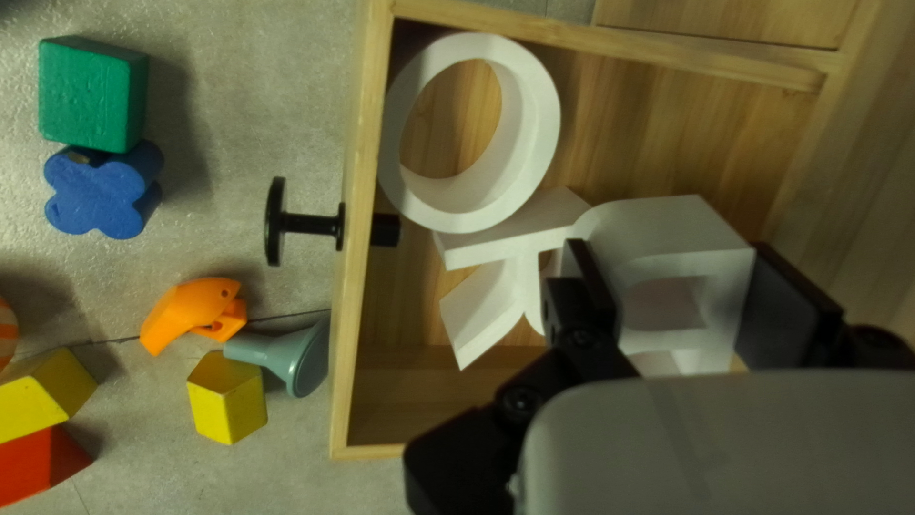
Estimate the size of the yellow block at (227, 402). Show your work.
Actual size ≈ 5.4 cm
Edge pixels: (220, 351), (233, 443)
Size in the image = √((233 − 220)² + (443 − 351)²) = 93 px
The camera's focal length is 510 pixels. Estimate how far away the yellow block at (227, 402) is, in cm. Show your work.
Depth = focal length × actual size ÷ size in the image = 510 × 5.4 ÷ 93 = 29.6 cm
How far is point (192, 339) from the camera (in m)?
0.308
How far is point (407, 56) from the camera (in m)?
0.152
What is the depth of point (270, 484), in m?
0.376
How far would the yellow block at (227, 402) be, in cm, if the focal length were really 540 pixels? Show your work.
Depth = focal length × actual size ÷ size in the image = 540 × 5.4 ÷ 93 = 31.4 cm
